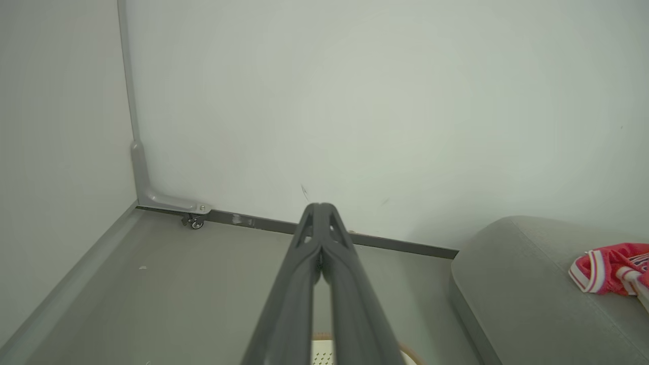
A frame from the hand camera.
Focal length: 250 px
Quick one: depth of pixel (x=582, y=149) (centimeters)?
71.9 cm
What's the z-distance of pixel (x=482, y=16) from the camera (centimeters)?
54.3 cm
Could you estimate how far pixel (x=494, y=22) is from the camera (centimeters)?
54.7 cm
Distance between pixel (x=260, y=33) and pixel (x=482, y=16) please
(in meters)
0.510 m
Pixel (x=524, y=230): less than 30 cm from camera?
no
